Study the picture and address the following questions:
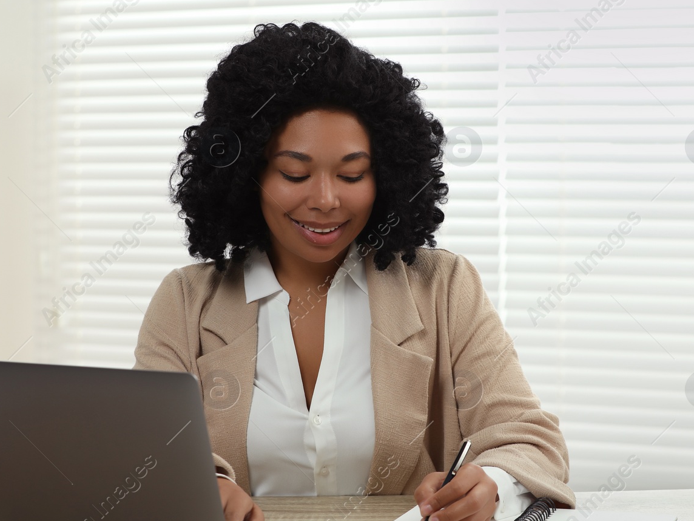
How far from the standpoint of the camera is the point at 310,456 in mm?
1719

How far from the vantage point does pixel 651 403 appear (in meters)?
2.73

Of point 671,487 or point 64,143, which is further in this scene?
point 64,143

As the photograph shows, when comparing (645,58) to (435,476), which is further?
(645,58)

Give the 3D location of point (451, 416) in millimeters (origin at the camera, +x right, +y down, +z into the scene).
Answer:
(213, 319, 1777)

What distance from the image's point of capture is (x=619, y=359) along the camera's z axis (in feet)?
9.06

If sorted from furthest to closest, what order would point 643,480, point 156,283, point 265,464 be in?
point 156,283 → point 643,480 → point 265,464

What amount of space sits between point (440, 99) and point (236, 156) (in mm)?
1303

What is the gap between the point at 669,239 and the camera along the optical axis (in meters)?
2.72

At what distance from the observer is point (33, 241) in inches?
134

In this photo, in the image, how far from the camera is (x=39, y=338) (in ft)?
11.2

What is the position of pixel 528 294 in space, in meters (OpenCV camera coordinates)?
(0.60, 0.11, 2.85)

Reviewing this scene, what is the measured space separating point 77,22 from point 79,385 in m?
2.55

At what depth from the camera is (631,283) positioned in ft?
9.05

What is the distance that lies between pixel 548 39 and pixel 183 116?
1331mm

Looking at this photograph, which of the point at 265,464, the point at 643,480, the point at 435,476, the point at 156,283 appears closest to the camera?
the point at 435,476

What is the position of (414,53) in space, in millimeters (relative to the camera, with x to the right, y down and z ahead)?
(225, -697, 2930)

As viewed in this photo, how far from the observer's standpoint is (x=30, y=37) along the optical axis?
336cm

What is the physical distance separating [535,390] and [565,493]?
1.43 metres

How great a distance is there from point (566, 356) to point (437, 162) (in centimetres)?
107

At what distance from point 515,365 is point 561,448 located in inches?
8.1

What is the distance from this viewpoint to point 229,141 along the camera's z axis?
5.92ft

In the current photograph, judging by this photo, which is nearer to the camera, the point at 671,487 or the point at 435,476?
the point at 435,476
